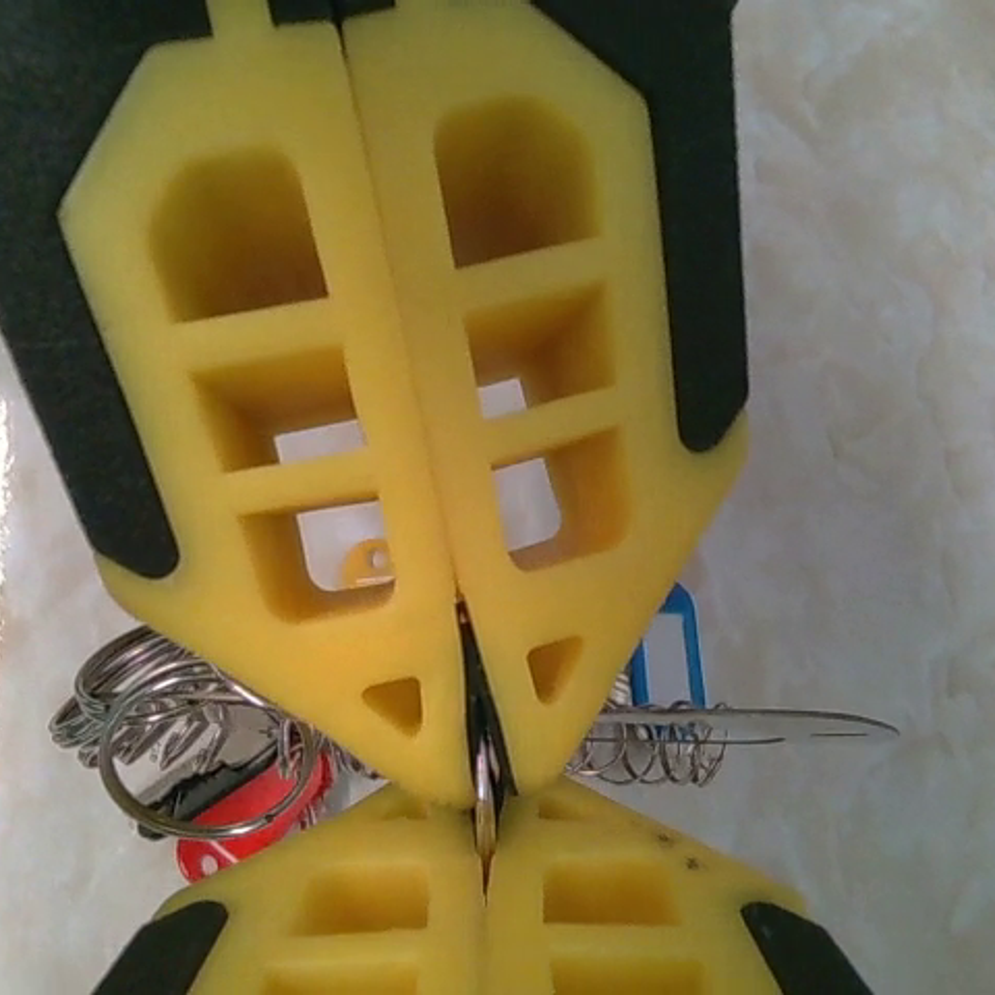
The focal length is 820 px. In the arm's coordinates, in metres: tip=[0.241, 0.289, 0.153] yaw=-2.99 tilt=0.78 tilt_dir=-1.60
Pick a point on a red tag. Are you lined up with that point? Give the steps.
Red tag: at (264, 792)
Spot straight below the gripper: (395, 787)
Offset right in the image ≈ -0.035 m
Offset up in the image ≈ -0.001 m
Image right, in the arm's axes = (cos(yaw), sin(yaw)) = (cos(-2.99), sin(-2.99)) = (-0.989, -0.151)
Image up, in the arm's axes = (-sin(yaw), cos(yaw)) = (0.151, -0.989)
Move = offset right × image right + offset up × image up = -0.035 × (-0.989, -0.151) + (-0.001) × (0.151, -0.989) = (0.034, 0.006) m
Target = tip + move = (0.241, 0.289) + (0.034, 0.006) = (0.275, 0.295) m
Length of the move = √(0.034² + 0.006²) = 0.035 m
Lined up (within 0.02 m)? 0.035 ≥ 0.02, so no
